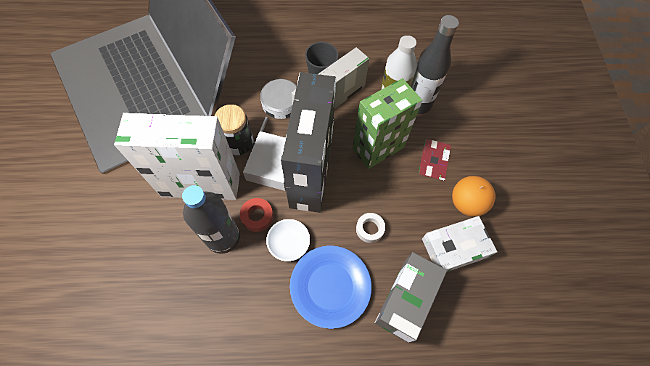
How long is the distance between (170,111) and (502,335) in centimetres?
77.3

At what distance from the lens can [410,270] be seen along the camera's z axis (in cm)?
67.6

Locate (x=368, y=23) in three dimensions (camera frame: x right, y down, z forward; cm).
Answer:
(10.7, -38.7, 99.6)

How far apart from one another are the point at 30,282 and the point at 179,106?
42.6 centimetres

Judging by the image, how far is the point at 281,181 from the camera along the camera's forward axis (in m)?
0.775

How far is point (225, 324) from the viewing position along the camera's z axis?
2.313 feet

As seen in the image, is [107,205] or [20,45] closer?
[107,205]

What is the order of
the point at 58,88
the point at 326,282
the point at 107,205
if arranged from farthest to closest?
1. the point at 58,88
2. the point at 107,205
3. the point at 326,282

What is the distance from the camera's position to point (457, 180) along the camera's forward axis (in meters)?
0.826

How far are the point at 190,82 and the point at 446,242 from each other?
24.36 inches

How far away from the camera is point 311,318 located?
0.699m

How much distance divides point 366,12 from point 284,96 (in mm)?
339

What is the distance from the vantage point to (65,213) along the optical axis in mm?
783

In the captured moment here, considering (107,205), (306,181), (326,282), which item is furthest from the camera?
(107,205)

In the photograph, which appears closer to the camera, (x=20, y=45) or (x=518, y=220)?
(x=518, y=220)

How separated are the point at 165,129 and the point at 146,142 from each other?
0.034m

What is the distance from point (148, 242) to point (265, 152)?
0.901 ft

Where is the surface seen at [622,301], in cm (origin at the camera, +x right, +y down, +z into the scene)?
(53.1, 21.2, 73.3)

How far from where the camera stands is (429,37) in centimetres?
98.1

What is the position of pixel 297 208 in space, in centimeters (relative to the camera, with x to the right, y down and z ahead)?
(-5.2, 5.0, 78.9)

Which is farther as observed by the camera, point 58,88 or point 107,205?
point 58,88

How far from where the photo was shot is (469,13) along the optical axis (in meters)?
1.016

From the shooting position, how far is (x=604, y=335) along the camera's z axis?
0.708 meters
